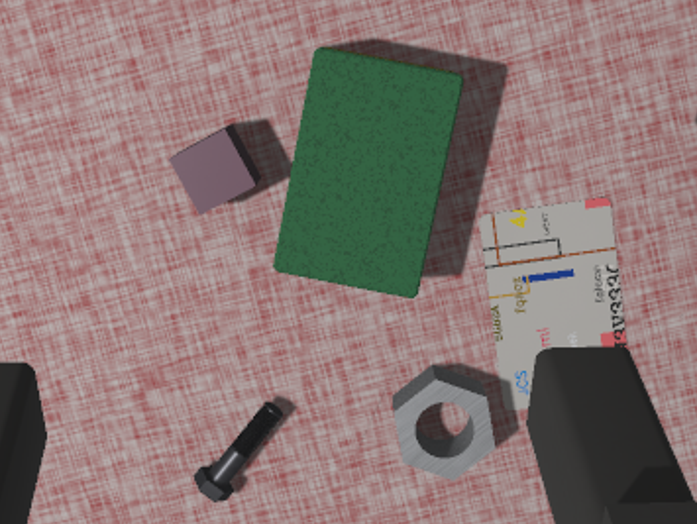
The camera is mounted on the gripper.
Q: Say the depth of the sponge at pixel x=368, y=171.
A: 0.414 m
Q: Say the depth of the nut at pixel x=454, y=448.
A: 0.462 m
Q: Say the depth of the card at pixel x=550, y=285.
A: 0.458 m
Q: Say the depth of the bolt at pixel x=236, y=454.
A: 0.463 m
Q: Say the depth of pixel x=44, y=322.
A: 0.464 m
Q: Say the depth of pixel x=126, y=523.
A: 0.483 m
